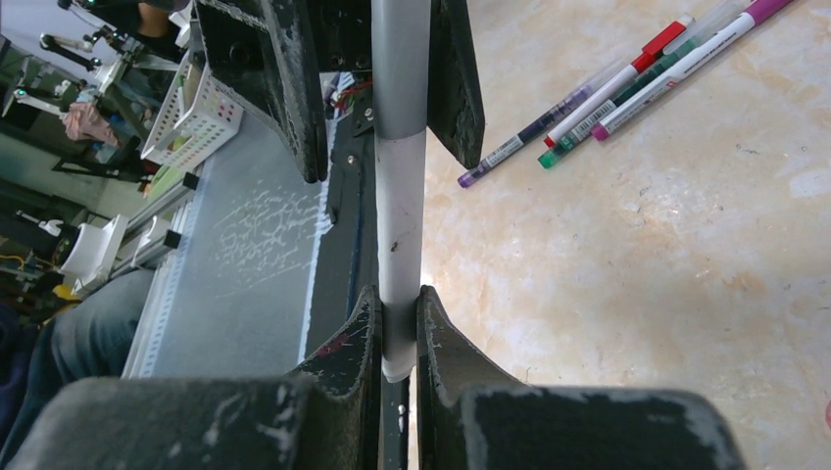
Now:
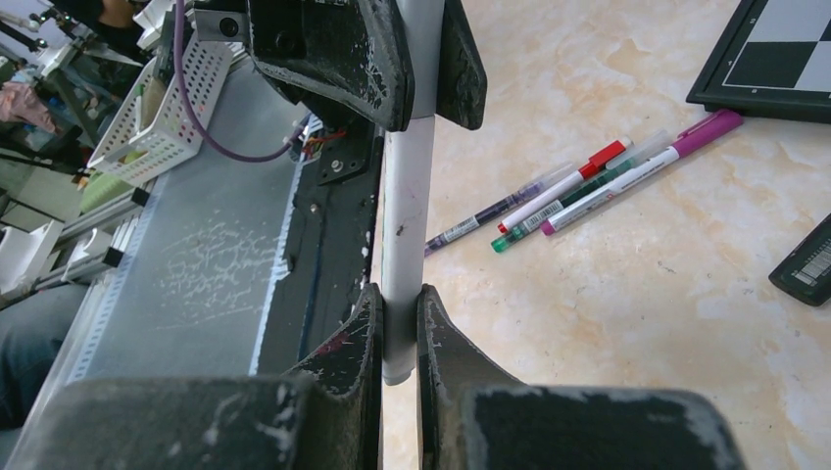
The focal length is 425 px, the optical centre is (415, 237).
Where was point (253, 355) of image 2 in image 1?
[305, 309]
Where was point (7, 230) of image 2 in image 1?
[82, 227]
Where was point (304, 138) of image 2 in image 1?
[337, 97]
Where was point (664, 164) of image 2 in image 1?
[737, 36]
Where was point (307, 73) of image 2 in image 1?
moved
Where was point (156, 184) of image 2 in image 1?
[204, 168]
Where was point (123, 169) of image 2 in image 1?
[173, 157]
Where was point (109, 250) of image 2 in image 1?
[168, 232]
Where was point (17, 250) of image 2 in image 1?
[92, 244]
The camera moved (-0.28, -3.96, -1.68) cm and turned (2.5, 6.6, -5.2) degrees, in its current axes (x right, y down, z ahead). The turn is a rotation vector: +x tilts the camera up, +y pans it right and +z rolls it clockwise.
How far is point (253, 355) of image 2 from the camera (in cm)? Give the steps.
Match in image 1: (305, 309)
Lens distortion: small
Without the rotation = (305, 309) rotated by (-2.5, -6.6, 5.2) degrees = (242, 318)
Parallax in y = 318 - 355 = -37 px
Pixels from centre = 318 - 237 = 81 px
Depth = (focal length * move down - pixels from centre * move ahead) / parallax = (425 * (-3.96) - 81 * (-1.68)) / (-37) = (-1683 - (-136.08)) / (-37) = -1546.92 / (-37) = 41.8 cm
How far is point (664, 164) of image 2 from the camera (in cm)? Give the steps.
Match in image 1: (737, 36)
Lens distortion: small
Without the rotation = (737, 36) rotated by (-2.5, -6.6, 5.2) degrees = (675, 97)
Parallax in y = 97 - 164 = -67 px
Pixels from centre = 97 - 237 = -140 px
Depth = (focal length * move down - pixels from centre * move ahead) / parallax = (425 * (-3.96) - (-140) * (-1.68)) / (-67) = (-1683 - 235.2) / (-67) = -1918.2 / (-67) = 28.6 cm
